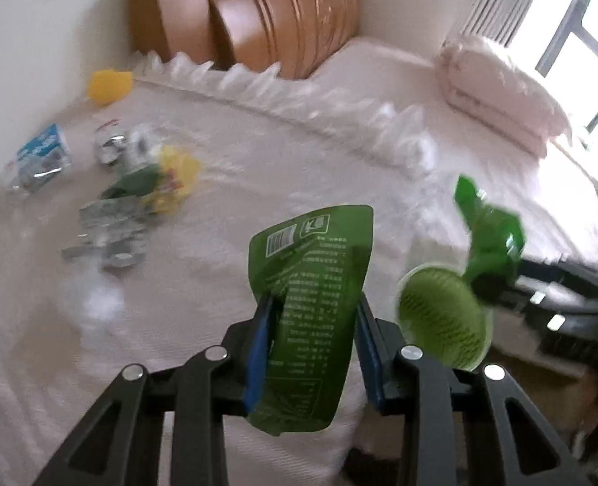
Between the yellow wrapper at (177, 177) and the surface at (342, 38), the one that comes first in depth is the yellow wrapper at (177, 177).
Seen from the camera, the folded pink quilt at (498, 87) lies at a depth of 32 inches.
The camera sees the dark green snack pouch at (313, 285) at a depth of 4 inches.
The surface at (384, 54) is at a depth of 47 inches.
Weighing the surface at (469, 83) against the surface at (356, 154) for camera distance, the nearer is the surface at (356, 154).
